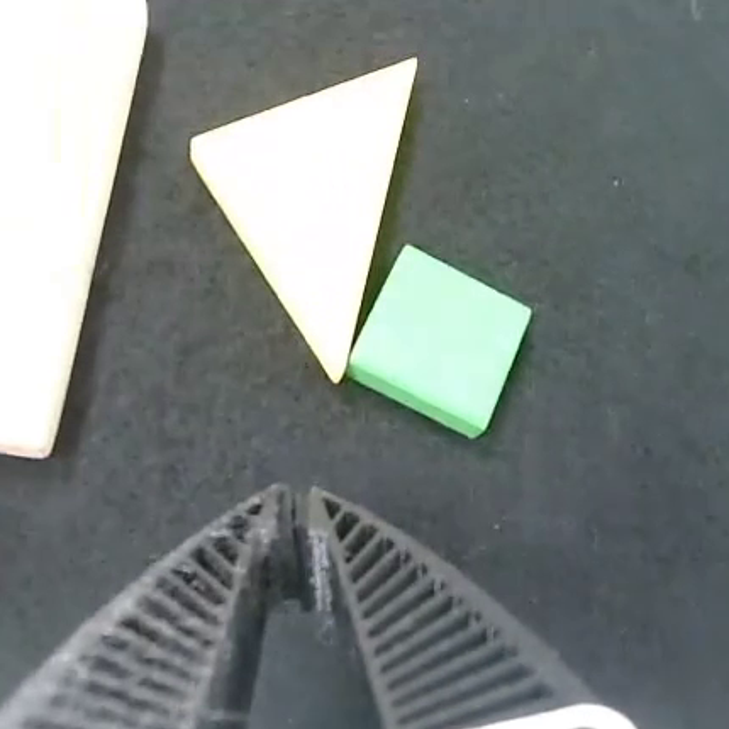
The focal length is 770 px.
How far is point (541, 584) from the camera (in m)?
0.177
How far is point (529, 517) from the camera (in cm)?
18.1
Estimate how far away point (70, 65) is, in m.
0.187
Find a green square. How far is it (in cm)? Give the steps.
Location: (439, 339)
Opposite edges: (371, 307), (507, 375)
Size in pixels = √((507 - 371)² + (375 - 307)²) = 152 px
Actual size ≈ 3.6 cm
Depth = focal length · actual size / size in pixels = 770 · 3.6 / 152 = 18.2 cm
